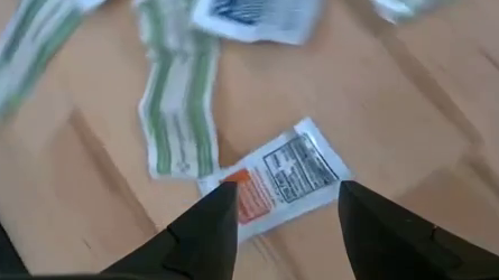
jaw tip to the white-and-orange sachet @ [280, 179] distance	33 millimeters
